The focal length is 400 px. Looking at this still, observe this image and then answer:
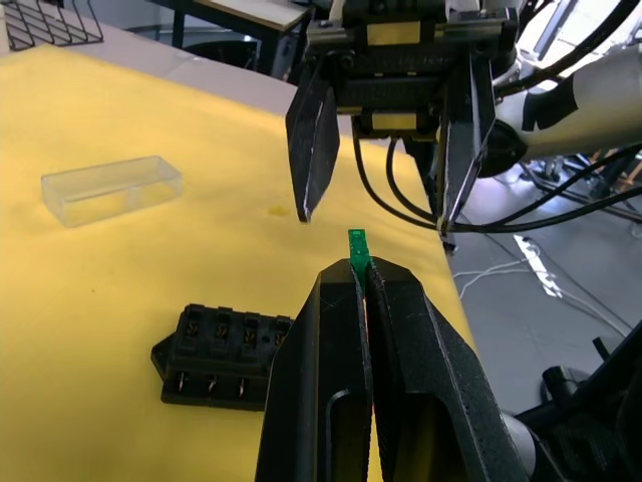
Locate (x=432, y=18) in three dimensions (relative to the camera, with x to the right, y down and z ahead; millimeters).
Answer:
(40, -79, 139)

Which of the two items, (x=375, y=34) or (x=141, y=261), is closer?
(x=375, y=34)

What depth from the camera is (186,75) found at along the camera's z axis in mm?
611

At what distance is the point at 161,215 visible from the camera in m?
0.303

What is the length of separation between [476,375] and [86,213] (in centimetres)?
28.8

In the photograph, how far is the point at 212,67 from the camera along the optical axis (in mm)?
676

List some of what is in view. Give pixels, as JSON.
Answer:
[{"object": "clear colourless rectangular cover", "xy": [111, 187]}]

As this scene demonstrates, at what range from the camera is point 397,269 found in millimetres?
87

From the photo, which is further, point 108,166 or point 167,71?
point 167,71

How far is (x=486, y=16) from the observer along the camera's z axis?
0.457 ft

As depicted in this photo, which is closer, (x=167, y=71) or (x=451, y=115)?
(x=451, y=115)

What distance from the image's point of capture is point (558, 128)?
0.298m

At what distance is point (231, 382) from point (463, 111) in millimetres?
162

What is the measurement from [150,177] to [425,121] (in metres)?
0.226

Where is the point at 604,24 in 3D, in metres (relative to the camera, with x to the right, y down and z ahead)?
(0.163, -0.124, 0.224)

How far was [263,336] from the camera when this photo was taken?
21.0 centimetres

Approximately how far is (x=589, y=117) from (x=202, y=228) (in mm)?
298

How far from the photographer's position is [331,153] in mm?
157
